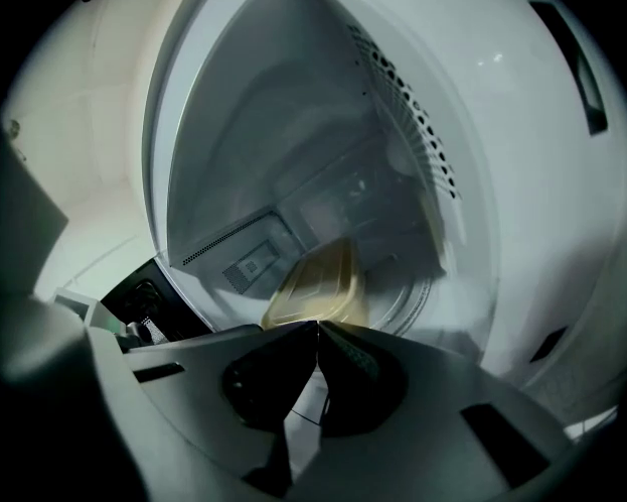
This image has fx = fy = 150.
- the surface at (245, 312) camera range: 10 in.
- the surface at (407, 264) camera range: 7 in.
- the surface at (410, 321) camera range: 4 in.
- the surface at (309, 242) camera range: 15 in.
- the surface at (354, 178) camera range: 11 in.
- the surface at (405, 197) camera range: 9 in.
